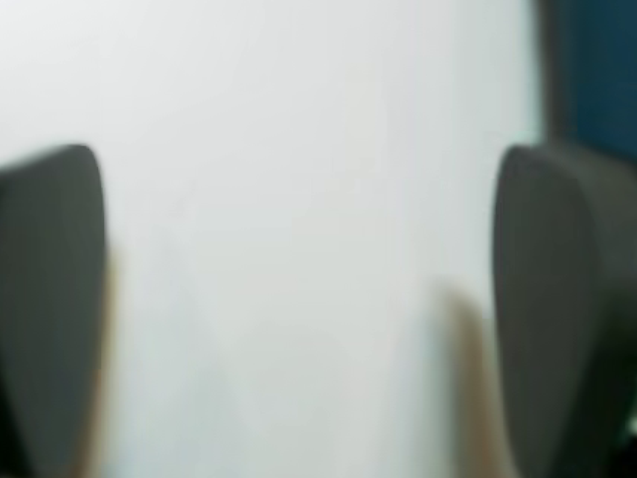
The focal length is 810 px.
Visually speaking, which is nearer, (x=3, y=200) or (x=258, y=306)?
(x=3, y=200)

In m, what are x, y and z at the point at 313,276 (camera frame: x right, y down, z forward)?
(-0.001, 0.006, 0.140)

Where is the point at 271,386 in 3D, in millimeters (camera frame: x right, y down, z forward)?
(-8, 25, 136)

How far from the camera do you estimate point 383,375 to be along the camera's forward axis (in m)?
0.14

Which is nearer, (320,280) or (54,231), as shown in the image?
(54,231)

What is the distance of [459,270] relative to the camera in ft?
0.48

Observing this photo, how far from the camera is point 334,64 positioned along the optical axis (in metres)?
0.14

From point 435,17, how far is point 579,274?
0.08 meters

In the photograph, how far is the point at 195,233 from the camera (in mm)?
135

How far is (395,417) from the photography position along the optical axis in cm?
14.1

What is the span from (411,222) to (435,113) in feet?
0.07

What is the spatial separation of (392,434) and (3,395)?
77 mm

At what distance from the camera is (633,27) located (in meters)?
0.15

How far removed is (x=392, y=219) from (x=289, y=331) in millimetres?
27

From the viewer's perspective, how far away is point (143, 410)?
0.13 m

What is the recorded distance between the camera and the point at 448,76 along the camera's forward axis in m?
0.15

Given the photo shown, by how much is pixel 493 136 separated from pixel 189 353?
0.223 ft

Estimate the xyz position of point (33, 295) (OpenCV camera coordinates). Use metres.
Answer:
(-0.031, 0.006, 0.088)

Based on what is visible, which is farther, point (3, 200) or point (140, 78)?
point (140, 78)

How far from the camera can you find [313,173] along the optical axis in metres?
0.14
